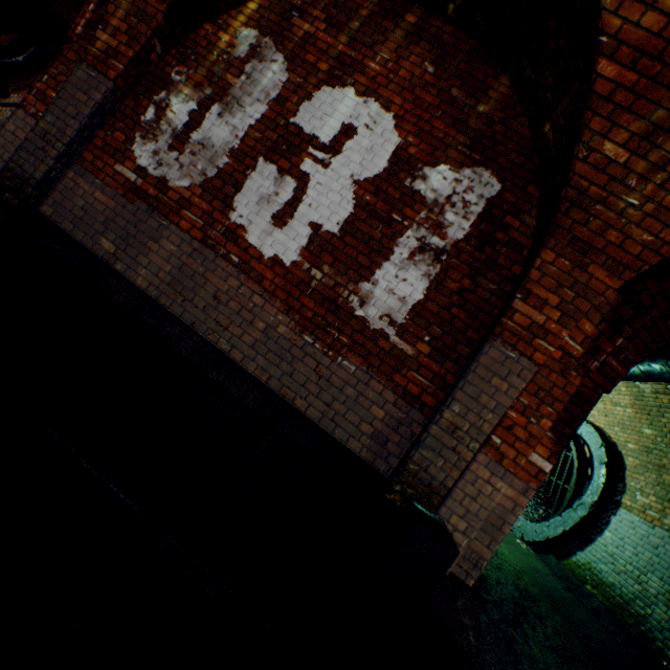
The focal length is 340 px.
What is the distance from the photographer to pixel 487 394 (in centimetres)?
285

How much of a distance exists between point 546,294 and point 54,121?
16.8 feet

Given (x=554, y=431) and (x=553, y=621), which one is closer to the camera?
(x=554, y=431)

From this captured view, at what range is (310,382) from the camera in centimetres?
318

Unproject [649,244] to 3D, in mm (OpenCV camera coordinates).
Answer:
(2472, -712, 2633)

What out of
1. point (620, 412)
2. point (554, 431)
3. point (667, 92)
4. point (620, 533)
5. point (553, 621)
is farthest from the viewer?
point (620, 412)

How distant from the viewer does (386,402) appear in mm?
3105

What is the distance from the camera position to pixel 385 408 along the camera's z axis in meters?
3.10

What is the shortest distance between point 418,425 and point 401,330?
888 millimetres

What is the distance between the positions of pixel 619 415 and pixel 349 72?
28.3ft

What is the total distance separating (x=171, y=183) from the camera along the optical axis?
3527 millimetres

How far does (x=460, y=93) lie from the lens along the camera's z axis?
336 centimetres

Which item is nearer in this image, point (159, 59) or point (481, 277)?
point (481, 277)

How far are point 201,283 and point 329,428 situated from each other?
1.92 meters

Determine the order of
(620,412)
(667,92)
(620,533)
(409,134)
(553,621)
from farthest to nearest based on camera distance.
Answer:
(620,412), (620,533), (553,621), (409,134), (667,92)

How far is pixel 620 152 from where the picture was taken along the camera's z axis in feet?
8.30

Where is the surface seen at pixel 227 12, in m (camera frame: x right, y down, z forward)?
(-1.18, -3.55, 3.69)

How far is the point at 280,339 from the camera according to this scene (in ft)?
10.7

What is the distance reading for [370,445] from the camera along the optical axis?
3.08m

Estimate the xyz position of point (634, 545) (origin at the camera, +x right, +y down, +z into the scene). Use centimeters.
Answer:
(537, 378, 600)

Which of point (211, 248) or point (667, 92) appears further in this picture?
point (211, 248)

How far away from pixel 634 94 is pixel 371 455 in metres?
3.40

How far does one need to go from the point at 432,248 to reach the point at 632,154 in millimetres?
1561
